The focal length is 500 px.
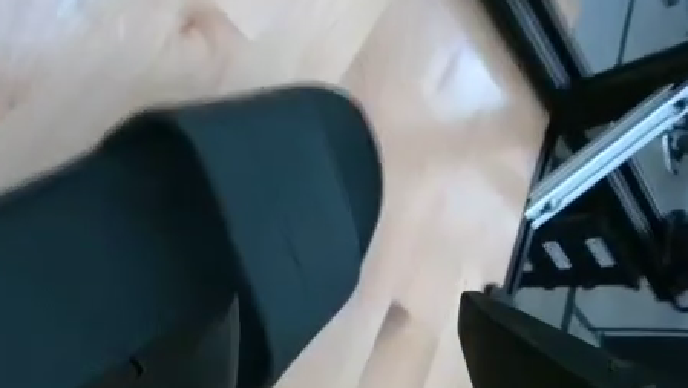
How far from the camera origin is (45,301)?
0.144 meters

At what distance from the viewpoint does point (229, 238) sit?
0.162 meters

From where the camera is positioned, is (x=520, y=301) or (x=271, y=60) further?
(x=520, y=301)

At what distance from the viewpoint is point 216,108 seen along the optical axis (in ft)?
0.562

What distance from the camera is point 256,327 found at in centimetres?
16.5

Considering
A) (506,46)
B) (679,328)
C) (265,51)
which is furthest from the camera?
(679,328)

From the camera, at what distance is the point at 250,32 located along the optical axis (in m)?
0.230

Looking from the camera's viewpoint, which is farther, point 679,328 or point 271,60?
point 679,328

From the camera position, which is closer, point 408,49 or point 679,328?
point 408,49

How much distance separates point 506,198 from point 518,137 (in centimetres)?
5.8

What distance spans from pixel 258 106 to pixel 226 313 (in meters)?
0.109

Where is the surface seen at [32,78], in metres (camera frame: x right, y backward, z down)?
(-0.105, -0.160, -0.039)

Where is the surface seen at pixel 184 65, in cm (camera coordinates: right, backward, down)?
(-6.6, -20.2, -5.3)

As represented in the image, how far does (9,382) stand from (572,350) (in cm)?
14.6

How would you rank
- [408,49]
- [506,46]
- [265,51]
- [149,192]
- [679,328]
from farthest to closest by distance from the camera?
[679,328]
[506,46]
[408,49]
[265,51]
[149,192]

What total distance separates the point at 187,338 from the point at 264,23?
190mm

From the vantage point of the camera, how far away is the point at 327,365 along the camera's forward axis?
226 mm

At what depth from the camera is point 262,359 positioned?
165 mm

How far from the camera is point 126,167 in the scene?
168 mm

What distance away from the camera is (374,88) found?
285 mm

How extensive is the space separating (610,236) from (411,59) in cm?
33.7

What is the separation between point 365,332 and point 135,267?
0.411 feet

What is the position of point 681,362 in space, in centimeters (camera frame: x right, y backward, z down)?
(156.0, -237.2, 78.6)
